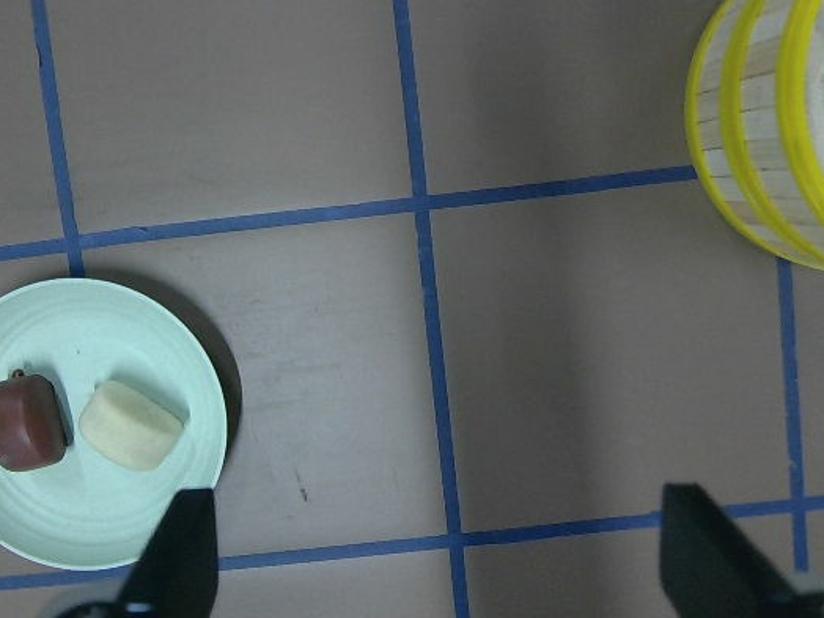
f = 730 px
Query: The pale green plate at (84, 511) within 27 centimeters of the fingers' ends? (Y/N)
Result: N
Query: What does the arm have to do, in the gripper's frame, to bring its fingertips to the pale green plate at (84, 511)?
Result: 22.0 centimeters to the left; 17.0 centimeters down; 33.9 centimeters forward
